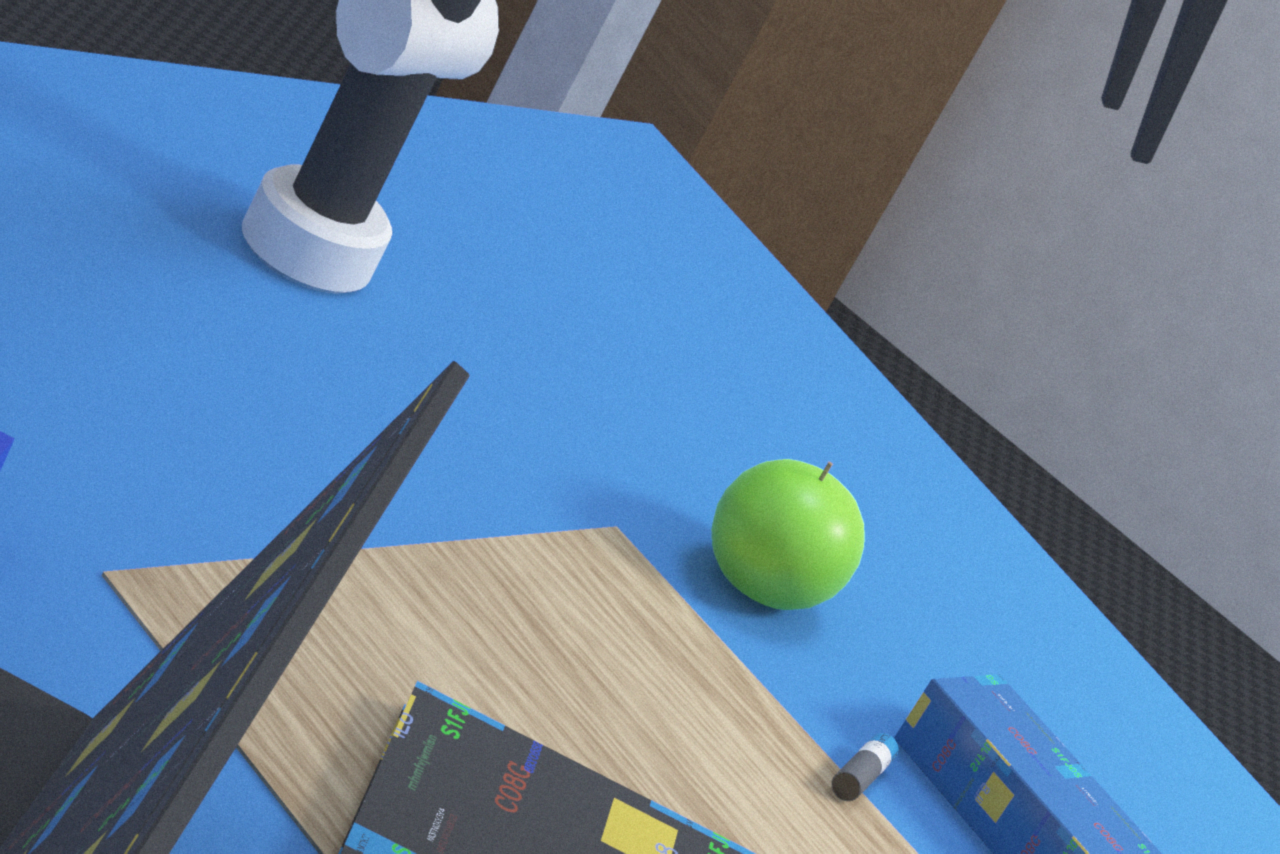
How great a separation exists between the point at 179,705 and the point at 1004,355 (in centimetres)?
321.2

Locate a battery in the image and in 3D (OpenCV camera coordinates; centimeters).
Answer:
(864, 767), at (10.1, 15.3, 142.4)

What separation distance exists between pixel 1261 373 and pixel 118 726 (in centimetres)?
299.6

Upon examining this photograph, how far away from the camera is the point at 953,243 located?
13.631 feet

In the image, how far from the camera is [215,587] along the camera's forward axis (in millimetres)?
1332

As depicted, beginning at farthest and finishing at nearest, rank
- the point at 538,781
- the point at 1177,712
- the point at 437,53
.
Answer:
the point at 1177,712 > the point at 437,53 > the point at 538,781

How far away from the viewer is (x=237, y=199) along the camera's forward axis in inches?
64.34

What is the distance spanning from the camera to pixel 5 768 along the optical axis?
1156mm

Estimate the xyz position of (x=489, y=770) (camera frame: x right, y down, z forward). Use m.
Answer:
(-0.061, 0.140, 1.288)

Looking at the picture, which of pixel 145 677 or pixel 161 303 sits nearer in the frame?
pixel 145 677

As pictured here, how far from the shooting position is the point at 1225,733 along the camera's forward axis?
3.74 metres

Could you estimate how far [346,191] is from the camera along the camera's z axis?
1.58 metres

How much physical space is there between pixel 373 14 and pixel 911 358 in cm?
273.1

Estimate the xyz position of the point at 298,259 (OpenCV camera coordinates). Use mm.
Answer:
(-170, -83, 1578)

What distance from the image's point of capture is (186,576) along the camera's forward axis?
1329 millimetres

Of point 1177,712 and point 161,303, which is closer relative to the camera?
point 161,303

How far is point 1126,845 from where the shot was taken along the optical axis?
142.8cm

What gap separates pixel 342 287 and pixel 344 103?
95 mm
